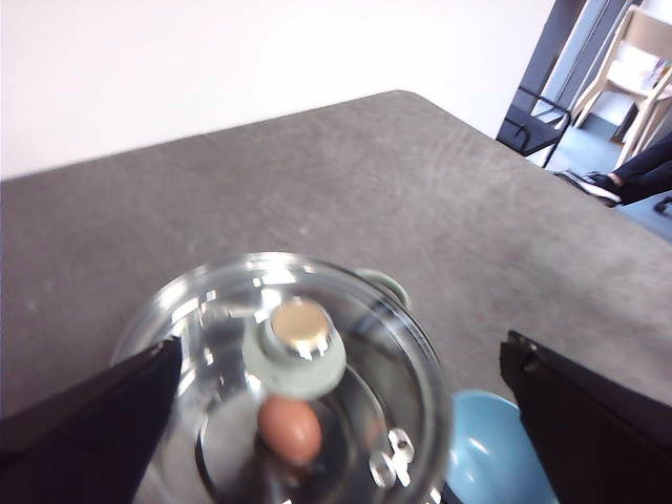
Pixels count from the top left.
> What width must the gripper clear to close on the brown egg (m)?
0.061
